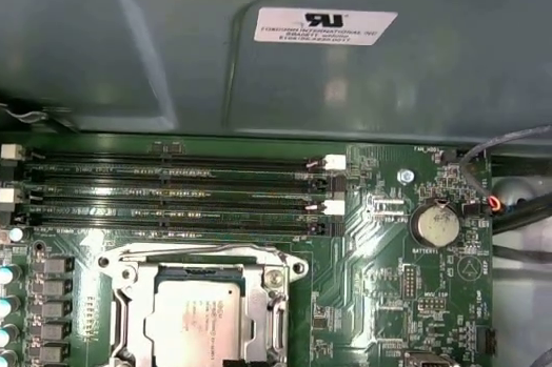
I'm curious how wide the coin battery is. Measure in millimetres. Return JSON.
=> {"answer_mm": 24}
please estimate depth for the coin battery
Measure in millimetres. Return JSON.
=> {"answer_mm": 198}
